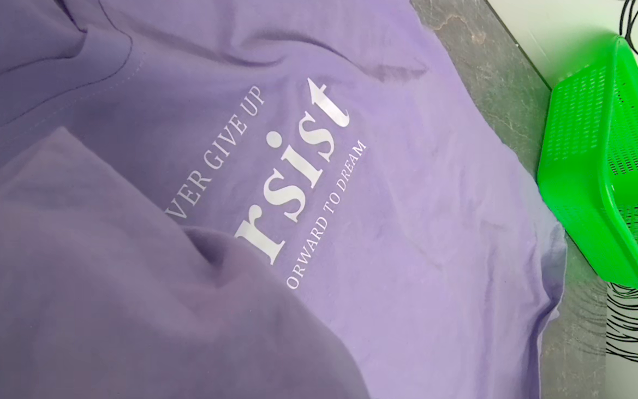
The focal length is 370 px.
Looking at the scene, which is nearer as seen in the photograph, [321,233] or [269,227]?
[269,227]

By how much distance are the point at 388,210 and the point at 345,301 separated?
82 mm

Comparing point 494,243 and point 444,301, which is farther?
point 494,243

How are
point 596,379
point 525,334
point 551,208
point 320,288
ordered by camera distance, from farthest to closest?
point 596,379
point 551,208
point 525,334
point 320,288

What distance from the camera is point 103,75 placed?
203 mm

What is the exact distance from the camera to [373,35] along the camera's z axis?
0.318 meters

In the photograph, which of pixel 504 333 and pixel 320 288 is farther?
pixel 504 333

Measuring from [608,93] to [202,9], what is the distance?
469 mm

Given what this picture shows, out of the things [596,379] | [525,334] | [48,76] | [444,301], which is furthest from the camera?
[596,379]

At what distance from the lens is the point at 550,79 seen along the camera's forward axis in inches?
22.24

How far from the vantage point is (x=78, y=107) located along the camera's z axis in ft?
0.641

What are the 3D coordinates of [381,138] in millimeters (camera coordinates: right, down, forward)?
(55, -48, 311)

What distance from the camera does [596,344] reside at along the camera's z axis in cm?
56.9

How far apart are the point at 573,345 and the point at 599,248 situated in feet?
0.482

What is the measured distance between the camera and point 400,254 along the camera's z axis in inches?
12.25

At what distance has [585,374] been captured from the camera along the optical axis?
1.741ft

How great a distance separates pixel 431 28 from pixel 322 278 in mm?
269

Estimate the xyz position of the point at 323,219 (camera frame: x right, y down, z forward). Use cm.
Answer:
(0.5, 1.4, 26.8)

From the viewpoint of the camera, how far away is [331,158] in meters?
0.278

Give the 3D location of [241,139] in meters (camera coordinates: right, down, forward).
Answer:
(-0.047, -0.035, 0.240)

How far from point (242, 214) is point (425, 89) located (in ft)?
0.726

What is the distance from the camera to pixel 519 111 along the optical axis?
470mm

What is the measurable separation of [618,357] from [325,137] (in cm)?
73.4
